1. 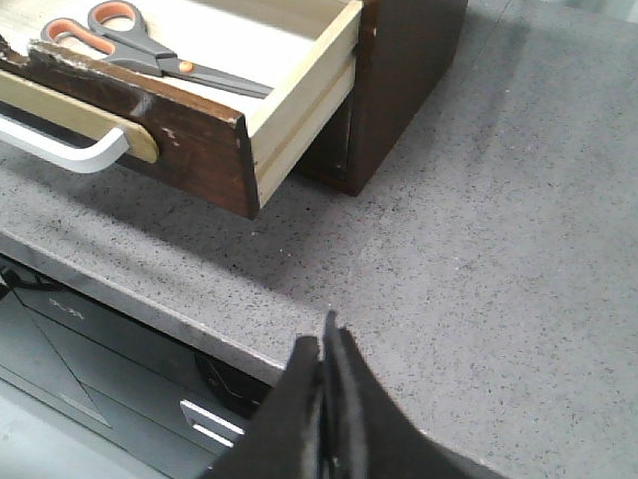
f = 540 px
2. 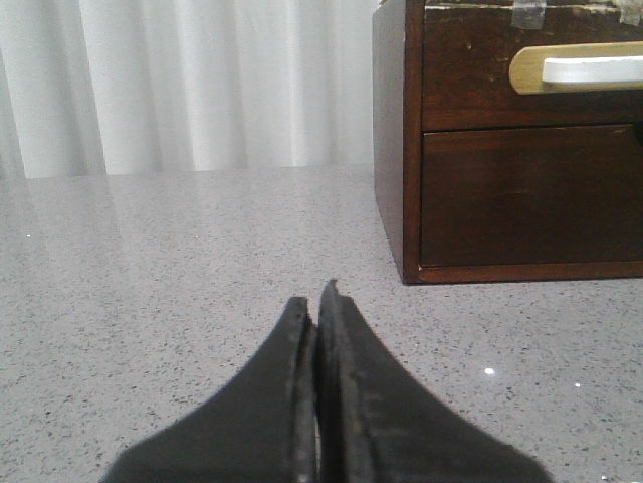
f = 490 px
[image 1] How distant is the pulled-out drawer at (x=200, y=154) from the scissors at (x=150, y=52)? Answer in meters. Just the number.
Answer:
0.140
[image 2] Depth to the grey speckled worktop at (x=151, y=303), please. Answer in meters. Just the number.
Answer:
0.370
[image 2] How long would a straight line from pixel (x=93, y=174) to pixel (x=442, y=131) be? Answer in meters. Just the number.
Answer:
0.663
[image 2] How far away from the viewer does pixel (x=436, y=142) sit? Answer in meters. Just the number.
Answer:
0.337
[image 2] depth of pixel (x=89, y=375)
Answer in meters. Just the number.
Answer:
0.287
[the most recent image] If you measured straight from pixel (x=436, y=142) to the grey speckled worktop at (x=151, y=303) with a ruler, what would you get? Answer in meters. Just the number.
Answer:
0.237
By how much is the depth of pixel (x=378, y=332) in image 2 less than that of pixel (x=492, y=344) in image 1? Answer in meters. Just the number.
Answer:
0.084
